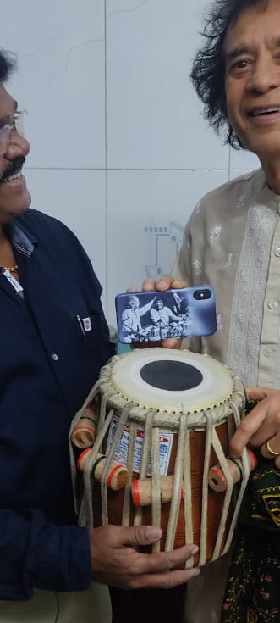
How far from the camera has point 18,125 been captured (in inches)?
38.5

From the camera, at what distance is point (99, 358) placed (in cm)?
112

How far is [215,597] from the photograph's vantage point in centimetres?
106

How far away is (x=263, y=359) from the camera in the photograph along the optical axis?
3.30ft

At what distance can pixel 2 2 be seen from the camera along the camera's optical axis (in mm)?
1660

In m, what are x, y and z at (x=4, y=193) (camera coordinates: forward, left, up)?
(0.94, 0.20, 0.17)

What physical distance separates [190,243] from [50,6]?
87cm

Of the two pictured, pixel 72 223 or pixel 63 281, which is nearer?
pixel 63 281

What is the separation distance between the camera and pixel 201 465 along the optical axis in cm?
80

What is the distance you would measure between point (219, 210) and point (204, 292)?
246 millimetres

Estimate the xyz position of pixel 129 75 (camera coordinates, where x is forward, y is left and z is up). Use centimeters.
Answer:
(170, 3, 62)

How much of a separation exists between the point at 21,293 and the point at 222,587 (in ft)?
1.93

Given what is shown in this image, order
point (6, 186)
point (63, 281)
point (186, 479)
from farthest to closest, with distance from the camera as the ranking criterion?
point (63, 281)
point (6, 186)
point (186, 479)

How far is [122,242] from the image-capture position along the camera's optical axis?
1809 mm

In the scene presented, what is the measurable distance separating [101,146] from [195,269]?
71 centimetres

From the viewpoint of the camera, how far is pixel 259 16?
3.24ft

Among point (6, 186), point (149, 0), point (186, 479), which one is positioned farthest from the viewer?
point (149, 0)

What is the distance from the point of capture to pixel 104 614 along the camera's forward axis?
117 cm

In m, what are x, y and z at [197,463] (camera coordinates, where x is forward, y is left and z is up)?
(0.79, -0.07, -0.19)

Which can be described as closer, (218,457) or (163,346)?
(218,457)

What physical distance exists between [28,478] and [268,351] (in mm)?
425

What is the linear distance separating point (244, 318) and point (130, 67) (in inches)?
37.4

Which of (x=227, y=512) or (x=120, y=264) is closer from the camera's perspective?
(x=227, y=512)
